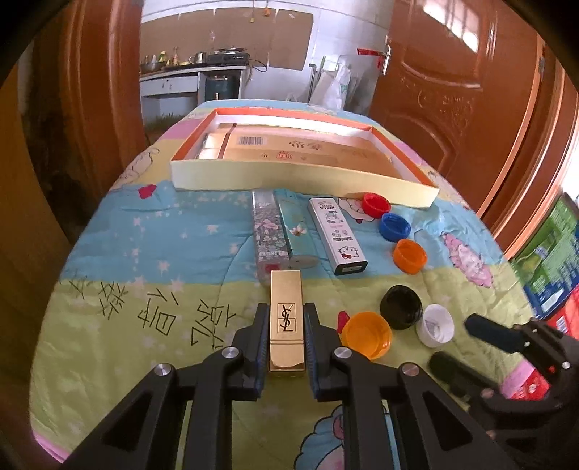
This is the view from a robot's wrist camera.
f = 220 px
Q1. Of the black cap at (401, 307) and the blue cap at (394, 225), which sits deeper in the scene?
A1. the blue cap

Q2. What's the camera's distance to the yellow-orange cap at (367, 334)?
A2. around 11.9 cm

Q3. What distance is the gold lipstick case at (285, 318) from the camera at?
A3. around 11.0 cm

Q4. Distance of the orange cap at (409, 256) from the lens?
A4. around 17.0 cm

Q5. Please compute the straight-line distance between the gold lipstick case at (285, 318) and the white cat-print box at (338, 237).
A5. around 8.3 cm

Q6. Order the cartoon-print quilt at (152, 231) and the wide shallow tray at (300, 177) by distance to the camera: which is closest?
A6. the cartoon-print quilt

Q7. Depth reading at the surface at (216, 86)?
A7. around 131.5 cm

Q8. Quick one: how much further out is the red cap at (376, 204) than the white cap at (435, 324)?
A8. around 8.9 cm

